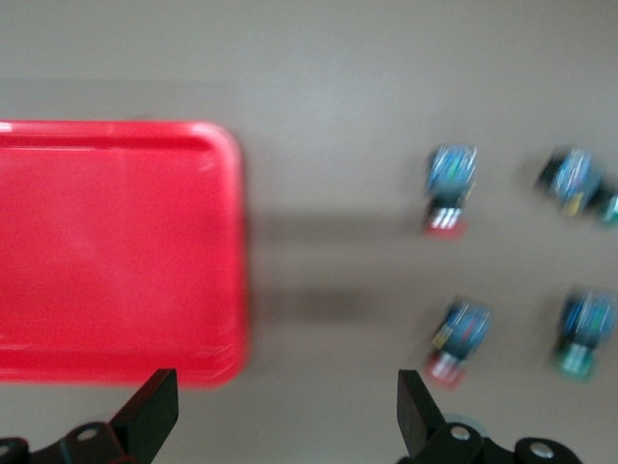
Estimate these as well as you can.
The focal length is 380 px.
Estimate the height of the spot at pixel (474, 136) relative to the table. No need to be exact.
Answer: Its height is 0 mm.
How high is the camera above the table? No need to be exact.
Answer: The camera is at 370 mm.
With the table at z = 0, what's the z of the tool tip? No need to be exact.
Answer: The tips are 222 mm up.
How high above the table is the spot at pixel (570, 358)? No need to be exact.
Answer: It's 17 mm up.
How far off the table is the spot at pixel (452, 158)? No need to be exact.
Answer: Its height is 17 mm.
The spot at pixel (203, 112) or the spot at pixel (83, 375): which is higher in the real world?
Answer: The spot at pixel (83, 375) is higher.
